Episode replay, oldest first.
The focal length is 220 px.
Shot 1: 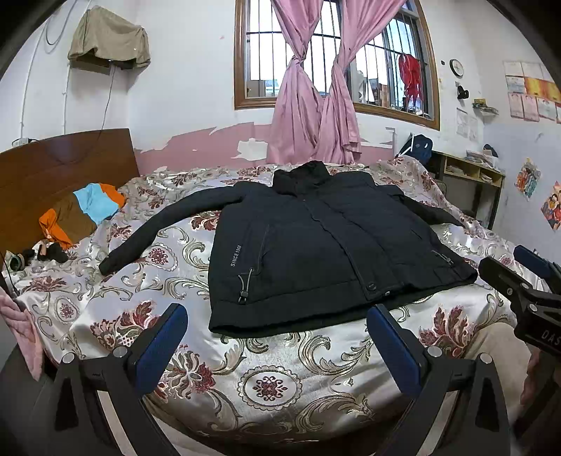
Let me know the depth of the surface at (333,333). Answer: 27.7cm
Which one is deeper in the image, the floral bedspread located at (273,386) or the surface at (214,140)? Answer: the surface at (214,140)
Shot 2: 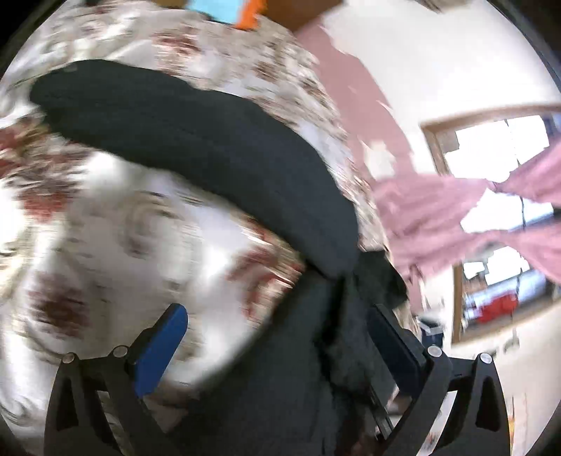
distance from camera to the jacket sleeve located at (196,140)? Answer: 13.1cm
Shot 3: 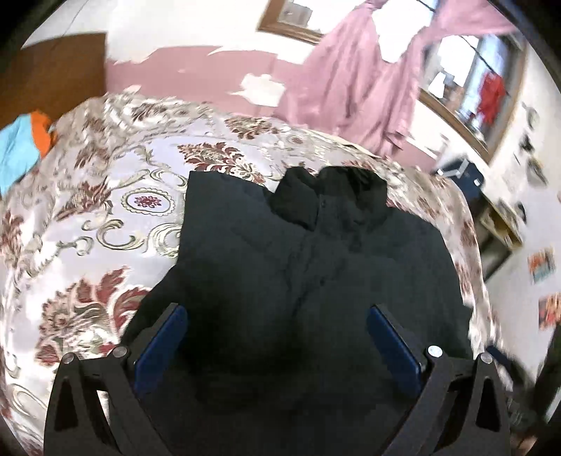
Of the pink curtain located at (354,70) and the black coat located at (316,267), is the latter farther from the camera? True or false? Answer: false
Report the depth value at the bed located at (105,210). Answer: 22.8cm
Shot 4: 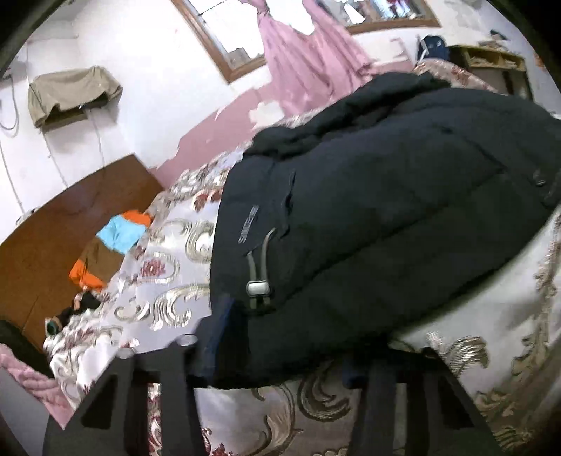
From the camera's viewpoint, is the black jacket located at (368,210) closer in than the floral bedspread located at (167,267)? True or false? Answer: true
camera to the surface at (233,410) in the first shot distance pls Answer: 21.2cm
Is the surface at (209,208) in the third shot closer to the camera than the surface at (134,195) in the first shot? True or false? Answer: true
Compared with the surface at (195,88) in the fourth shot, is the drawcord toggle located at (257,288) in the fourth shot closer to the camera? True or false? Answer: true
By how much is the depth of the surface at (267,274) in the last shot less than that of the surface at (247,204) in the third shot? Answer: 17.4cm
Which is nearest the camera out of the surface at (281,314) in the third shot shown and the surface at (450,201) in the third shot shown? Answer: the surface at (281,314) in the third shot shown
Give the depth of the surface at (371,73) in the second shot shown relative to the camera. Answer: 82.6cm
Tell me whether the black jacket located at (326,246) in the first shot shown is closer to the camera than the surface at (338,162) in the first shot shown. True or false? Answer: true
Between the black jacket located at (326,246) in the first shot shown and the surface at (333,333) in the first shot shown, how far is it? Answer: 13.8cm
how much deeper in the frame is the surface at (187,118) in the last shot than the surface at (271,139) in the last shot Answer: 86.6cm
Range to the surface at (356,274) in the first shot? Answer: 28.7cm
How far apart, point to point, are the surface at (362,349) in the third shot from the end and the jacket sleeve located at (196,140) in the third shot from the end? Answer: 33.1cm
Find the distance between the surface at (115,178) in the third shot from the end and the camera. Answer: 10.0cm
